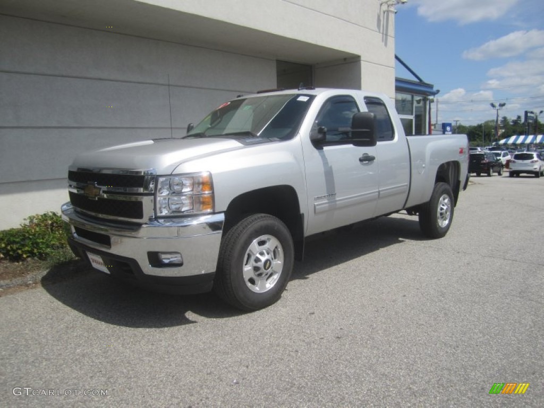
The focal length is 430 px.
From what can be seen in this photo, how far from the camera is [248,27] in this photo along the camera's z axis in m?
8.50

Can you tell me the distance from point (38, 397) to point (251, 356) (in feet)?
4.74

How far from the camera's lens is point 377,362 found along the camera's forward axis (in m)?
3.17

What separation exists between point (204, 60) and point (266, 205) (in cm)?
596

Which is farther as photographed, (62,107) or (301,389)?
(62,107)

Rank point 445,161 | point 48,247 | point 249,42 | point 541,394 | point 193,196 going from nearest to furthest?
point 541,394 → point 193,196 → point 48,247 → point 445,161 → point 249,42

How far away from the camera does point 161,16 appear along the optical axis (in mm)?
7418

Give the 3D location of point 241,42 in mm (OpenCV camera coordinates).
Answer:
(-673, -3563, 9492)

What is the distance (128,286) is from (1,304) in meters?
1.25

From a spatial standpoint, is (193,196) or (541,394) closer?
(541,394)

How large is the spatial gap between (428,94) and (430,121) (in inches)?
66.3

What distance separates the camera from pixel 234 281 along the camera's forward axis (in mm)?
3754

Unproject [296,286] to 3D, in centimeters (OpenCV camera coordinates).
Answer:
(28, 92, 485)

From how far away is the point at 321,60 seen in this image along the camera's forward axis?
40.6 ft

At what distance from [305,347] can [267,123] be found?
2.34 m

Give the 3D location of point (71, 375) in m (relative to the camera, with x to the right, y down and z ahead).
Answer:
(-1.42, 1.22, 3.05)

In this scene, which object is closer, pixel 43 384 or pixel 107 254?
pixel 43 384

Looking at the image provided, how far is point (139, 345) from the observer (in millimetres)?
3479

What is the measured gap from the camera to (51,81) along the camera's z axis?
7125 millimetres

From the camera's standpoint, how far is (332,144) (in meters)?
4.77

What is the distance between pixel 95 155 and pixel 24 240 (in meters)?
2.13

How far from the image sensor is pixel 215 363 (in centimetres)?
319

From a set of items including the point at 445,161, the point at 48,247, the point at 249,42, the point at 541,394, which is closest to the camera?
the point at 541,394
